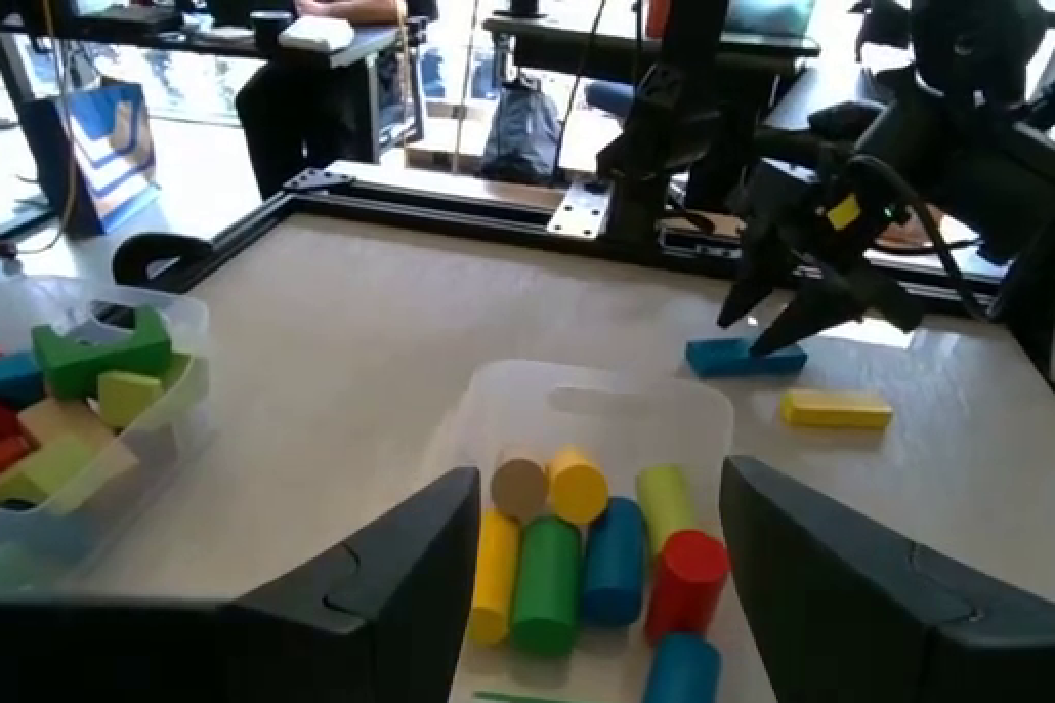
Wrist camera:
[request] Which of the red cylinder seen at (695, 554) or the yellow block seen at (812, 408) would a ball rolled straight from the camera at constant speed take longer to hit, if aimed at each in turn?
[reply] the yellow block
[request] Does dragging the yellow block seen at (812, 408) leftward take it away from the middle of the image?
[reply] no
[request] Turn this picture through a half turn: is the red cylinder seen at (695, 554) then on the left or right of it?
[reply] left
[request] Nudging the red cylinder seen at (695, 554) so it sits nearer the image's vertical centre line means moving it which way, left or right?
[reply] left
